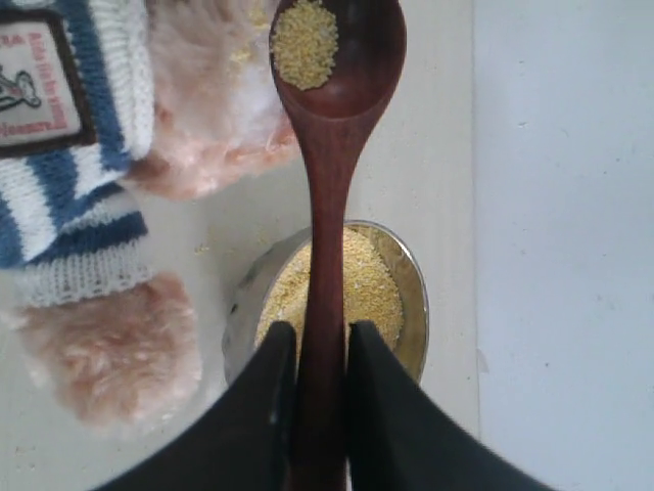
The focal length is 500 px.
**depth from camera for the slim dark reddish-brown wooden spoon at (325, 205)**
11 centimetres

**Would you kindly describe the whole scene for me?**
A dark reddish-brown spoon is held in a black gripper, with some small yellow grains in its scoop. Beneath it is a metal bowl of similar grains on a pale surface. To the left is something fluffy and pink wearing striped knitwear with a stitched-on patch.

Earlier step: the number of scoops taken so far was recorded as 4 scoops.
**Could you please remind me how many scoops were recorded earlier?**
4 scoops

**Could you estimate how far the surface at (203, 70) is from the camera?**
14 centimetres

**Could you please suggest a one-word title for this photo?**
Scooping

**Which lies at a shorter distance from the camera: the surface at (305, 92) or the small round steel bowl at (243, 312)?**
the surface at (305, 92)

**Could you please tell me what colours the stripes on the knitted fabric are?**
Blue and white

